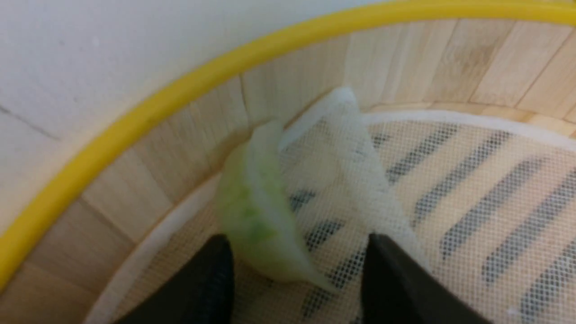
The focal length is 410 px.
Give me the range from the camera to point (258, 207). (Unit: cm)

11.7 cm

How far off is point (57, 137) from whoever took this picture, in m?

0.092 m

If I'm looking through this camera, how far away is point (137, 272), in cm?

12.6 cm

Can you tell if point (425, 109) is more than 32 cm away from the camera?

no

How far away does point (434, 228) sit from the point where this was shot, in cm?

13.5 cm

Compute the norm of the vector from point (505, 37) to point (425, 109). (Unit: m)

0.036 m

